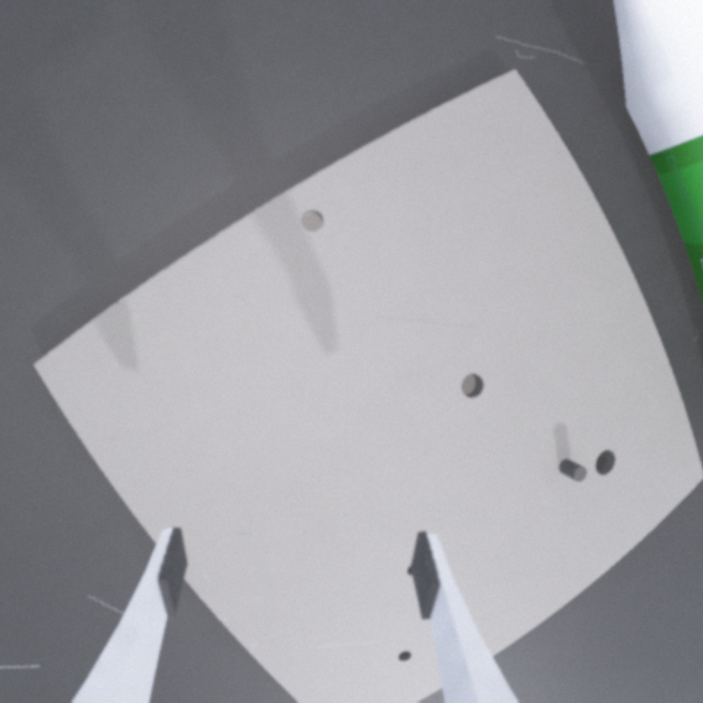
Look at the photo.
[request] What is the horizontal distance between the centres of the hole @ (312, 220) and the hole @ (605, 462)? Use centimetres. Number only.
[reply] 12
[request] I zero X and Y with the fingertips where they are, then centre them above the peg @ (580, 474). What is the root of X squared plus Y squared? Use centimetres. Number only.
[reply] 9
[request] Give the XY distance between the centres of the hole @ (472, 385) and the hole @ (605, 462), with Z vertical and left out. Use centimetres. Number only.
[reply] 6
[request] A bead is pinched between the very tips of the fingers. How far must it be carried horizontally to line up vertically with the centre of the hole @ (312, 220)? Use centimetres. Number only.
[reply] 8
